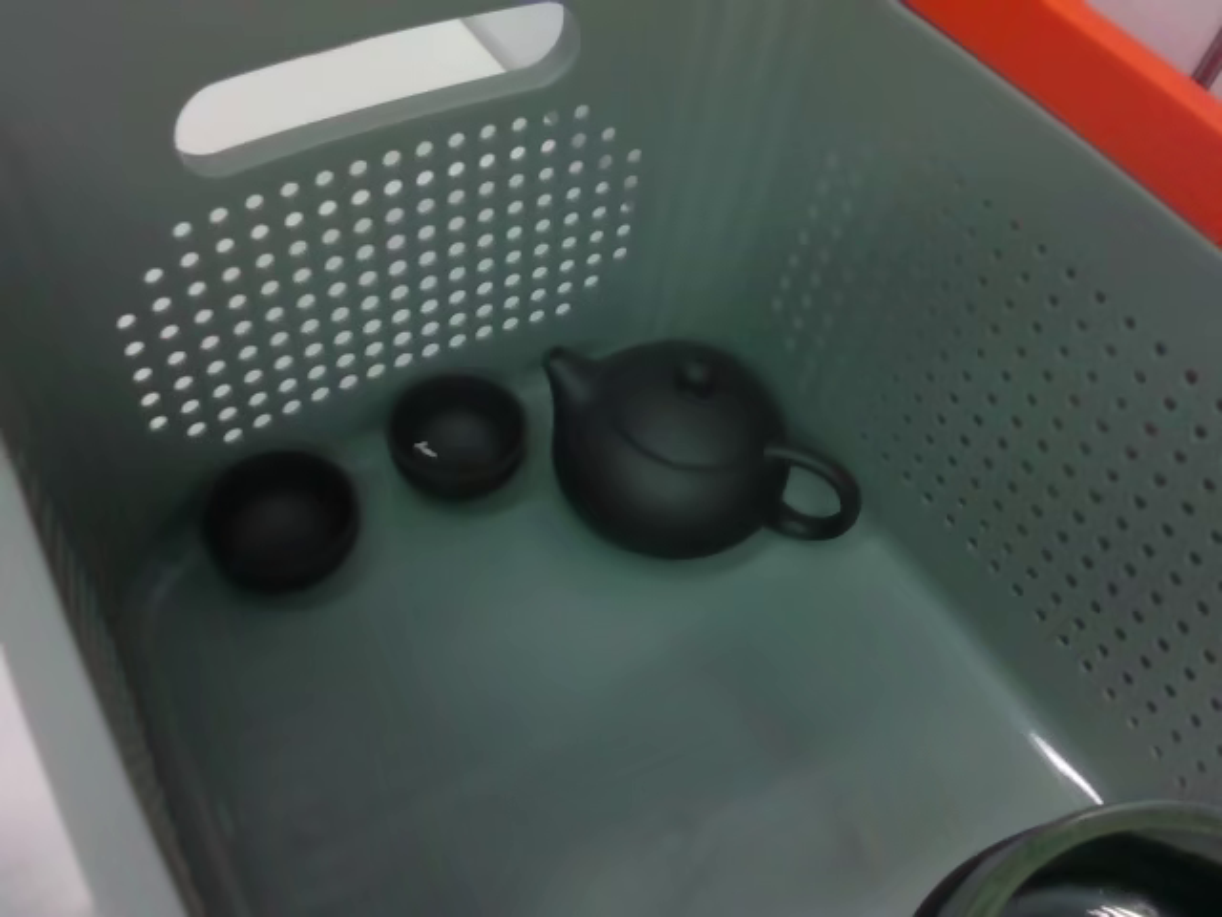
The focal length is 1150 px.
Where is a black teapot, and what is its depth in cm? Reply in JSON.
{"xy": [686, 478], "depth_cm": 35.7}
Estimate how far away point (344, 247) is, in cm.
32.3
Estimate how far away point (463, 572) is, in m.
0.37
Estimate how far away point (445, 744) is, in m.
0.34
